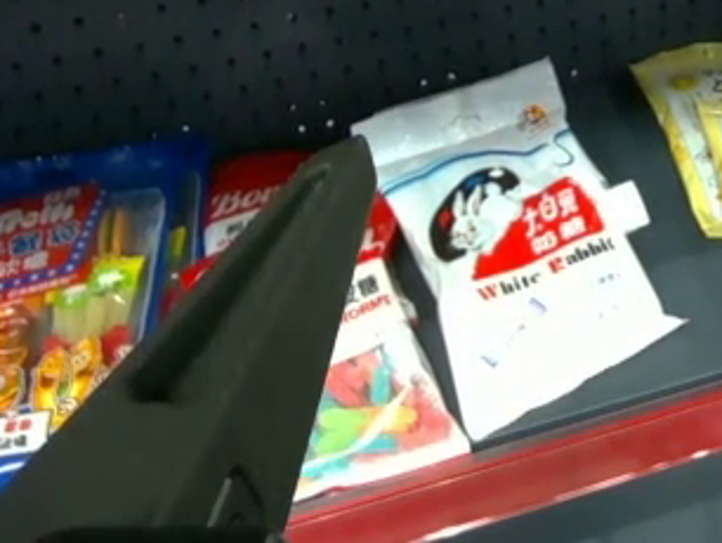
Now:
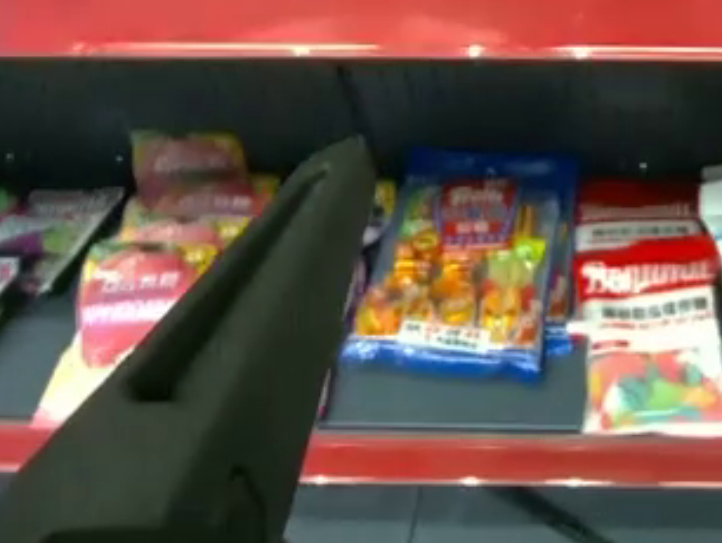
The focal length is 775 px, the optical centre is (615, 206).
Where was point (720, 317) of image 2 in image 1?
[410, 297]
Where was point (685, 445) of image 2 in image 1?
[382, 492]
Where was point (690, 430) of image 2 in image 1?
[385, 470]
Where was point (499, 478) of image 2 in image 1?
out of view
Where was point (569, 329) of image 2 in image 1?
hidden
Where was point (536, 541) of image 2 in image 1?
out of view
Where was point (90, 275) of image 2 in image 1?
out of view
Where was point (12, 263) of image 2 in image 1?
out of view
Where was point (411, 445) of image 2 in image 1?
out of view
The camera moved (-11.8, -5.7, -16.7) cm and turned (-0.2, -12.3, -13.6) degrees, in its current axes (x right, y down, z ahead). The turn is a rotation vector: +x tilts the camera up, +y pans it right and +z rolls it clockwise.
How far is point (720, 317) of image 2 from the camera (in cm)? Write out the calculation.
Same point in image 1: (410, 297)
Lens distortion: small
Without the rotation = (410, 297) rotated by (0.2, 12.3, 13.6) degrees = (565, 261)
Disparity in x = 565 - 720 = -155 px
Pixels from centre = 565 - 615 = -50 px
Depth = (focal length * move right - pixels from centre * move ahead) / disparity = (775 * (-11.8) - (-50) * (-16.7)) / (-155) = (-9145 - 835) / (-155) = -9980 / (-155) = 64.4 cm
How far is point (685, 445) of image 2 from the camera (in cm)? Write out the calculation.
Same point in image 1: (382, 492)
Lens distortion: small
Without the rotation = (382, 492) rotated by (0.2, 12.3, 13.6) degrees = (497, 435)
Disparity in x = 497 - 685 = -188 px
Pixels from centre = 497 - 615 = -118 px
Depth = (focal length * move right - pixels from centre * move ahead) / disparity = (775 * (-11.8) - (-118) * (-16.7)) / (-188) = (-9145 - 1970.6) / (-188) = -11115.6 / (-188) = 59.1 cm
